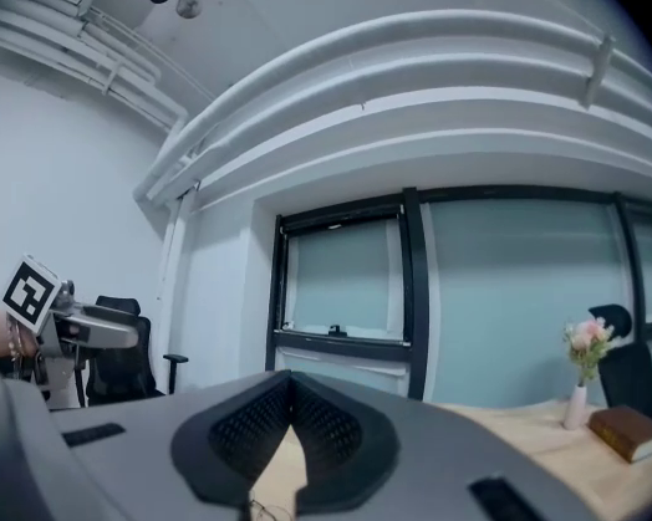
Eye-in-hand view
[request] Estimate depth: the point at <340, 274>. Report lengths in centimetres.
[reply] I'd say 118 centimetres.
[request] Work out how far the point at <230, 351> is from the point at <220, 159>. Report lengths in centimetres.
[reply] I'd say 116 centimetres.
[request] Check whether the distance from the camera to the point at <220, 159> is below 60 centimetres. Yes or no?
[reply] no
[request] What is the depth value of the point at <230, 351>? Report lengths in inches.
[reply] Estimated at 36 inches.
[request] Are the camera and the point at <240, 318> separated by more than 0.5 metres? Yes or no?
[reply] yes
